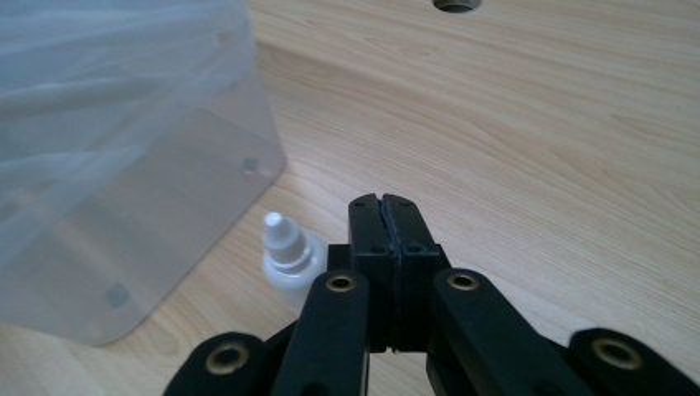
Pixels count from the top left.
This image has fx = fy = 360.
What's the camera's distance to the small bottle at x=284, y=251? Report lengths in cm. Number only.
14.4
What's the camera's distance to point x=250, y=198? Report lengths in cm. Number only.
24.3
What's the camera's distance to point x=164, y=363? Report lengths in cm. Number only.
19.1
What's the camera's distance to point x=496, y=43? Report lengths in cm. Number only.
32.4
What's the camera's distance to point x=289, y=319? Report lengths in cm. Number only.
19.9
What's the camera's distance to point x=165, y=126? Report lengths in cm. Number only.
16.4
